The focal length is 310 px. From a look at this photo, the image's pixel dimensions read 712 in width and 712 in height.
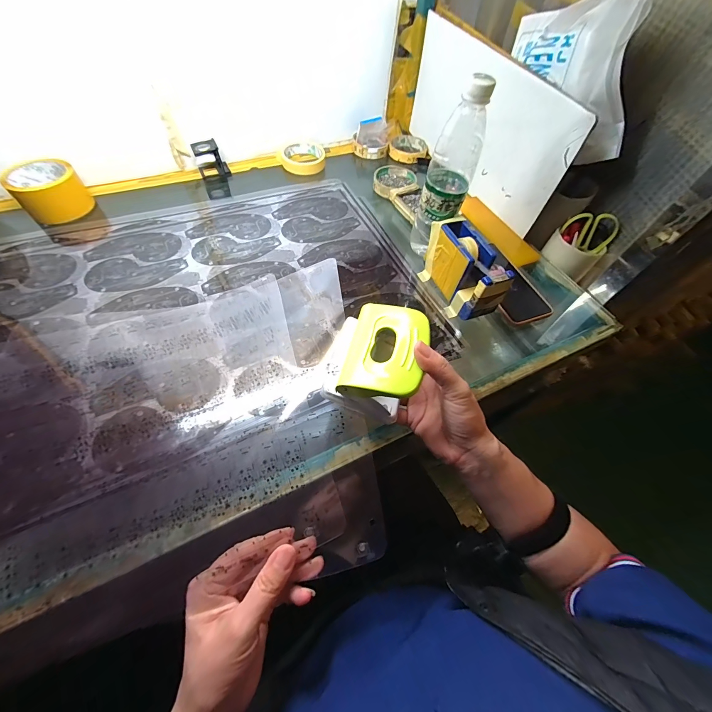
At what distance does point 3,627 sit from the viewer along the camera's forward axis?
0.809 feet

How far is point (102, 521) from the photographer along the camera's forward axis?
0.276m

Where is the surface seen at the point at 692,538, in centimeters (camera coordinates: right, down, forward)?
(139.7, 76.0, 127.7)

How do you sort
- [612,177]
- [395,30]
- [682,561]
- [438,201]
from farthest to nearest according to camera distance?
1. [682,561]
2. [395,30]
3. [612,177]
4. [438,201]

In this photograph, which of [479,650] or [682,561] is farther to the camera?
[682,561]

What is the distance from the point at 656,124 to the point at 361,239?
0.451m

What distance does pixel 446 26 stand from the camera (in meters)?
0.557

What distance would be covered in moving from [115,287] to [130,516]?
0.323m

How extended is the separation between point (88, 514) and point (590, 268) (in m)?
0.763

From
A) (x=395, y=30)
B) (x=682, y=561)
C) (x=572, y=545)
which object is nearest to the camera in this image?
(x=572, y=545)

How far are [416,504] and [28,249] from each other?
2.336ft

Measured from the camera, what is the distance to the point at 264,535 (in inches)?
9.69

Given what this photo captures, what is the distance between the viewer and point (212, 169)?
621 millimetres

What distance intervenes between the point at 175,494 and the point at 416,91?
86.8 centimetres

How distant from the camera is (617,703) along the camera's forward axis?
0.161 m

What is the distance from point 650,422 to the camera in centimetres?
139.1

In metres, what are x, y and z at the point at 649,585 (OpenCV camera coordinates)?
(0.245, 0.191, 0.257)

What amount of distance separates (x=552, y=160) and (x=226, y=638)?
0.665m

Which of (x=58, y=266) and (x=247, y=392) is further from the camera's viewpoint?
(x=58, y=266)

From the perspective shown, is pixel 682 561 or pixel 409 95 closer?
pixel 409 95

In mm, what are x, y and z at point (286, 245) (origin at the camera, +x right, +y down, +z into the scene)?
(-115, -182, 507)

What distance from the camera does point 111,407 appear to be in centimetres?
34.3

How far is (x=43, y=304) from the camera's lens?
41.4cm
